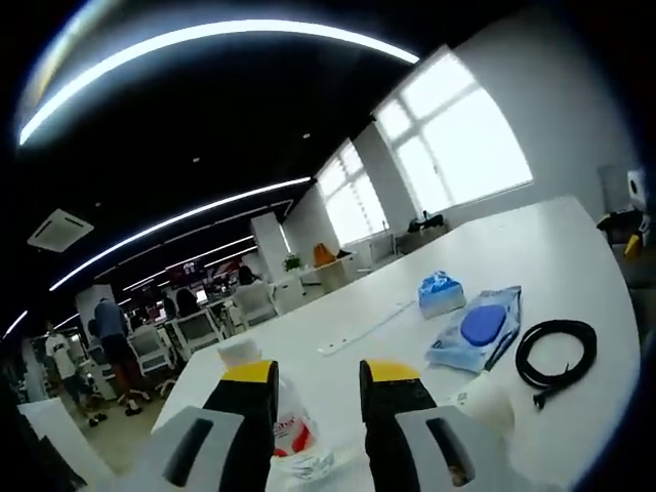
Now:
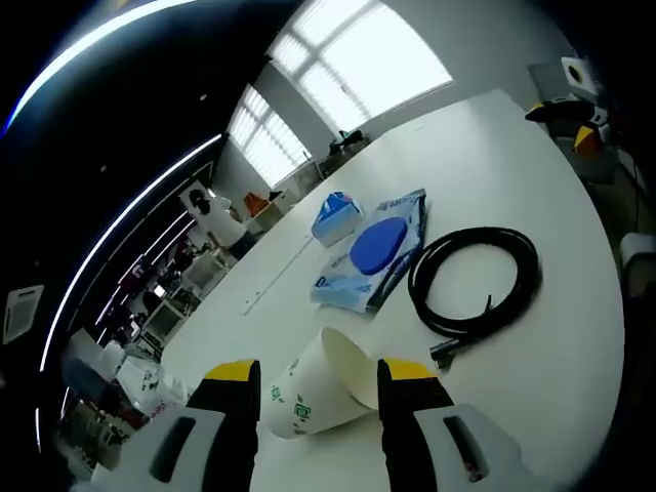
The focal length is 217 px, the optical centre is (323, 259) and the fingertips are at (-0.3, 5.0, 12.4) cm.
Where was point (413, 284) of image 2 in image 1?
[518, 354]
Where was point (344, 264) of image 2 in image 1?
[456, 334]
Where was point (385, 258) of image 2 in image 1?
[493, 335]
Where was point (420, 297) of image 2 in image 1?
[522, 363]
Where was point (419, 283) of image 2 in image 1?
[522, 354]
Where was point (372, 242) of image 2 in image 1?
[480, 321]
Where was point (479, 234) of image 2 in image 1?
[561, 324]
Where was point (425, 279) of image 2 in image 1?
[525, 351]
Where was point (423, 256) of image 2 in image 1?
[524, 337]
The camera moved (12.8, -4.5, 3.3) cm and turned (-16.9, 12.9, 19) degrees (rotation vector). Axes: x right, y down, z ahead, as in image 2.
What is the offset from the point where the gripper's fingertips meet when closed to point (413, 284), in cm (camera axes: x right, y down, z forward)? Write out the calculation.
In image 1: (518, 354)
Lens distortion: too large to triangulate
Depth ~ 20.5 cm
Right of the camera ~ 9.1 cm
Down from the camera ~ 2.5 cm
Offset = (right, down, depth) - fingertips = (9.1, 2.5, 20.5) - (-0.3, 5.0, 12.4) = (9.4, -2.5, 8.1) cm
If I closed now, would that point be between the fingertips? no
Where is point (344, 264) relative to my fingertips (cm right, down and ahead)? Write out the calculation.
In image 1: (456, 334)
Lens distortion: too large to triangulate
Depth ~ 31.2 cm
Right of the camera = (x - centre x) * depth / focal length = (344 - 323) * 31.2 / 217 = 3.0 cm
Down from the camera = (y - centre y) * depth / focal length = (264 - 259) * 31.2 / 217 = 0.7 cm
Offset = (right, down, depth) - fingertips = (3.0, 0.7, 31.2) - (-0.3, 5.0, 12.4) = (3.3, -4.3, 18.8) cm
If I closed now, would that point be between the fingertips? no
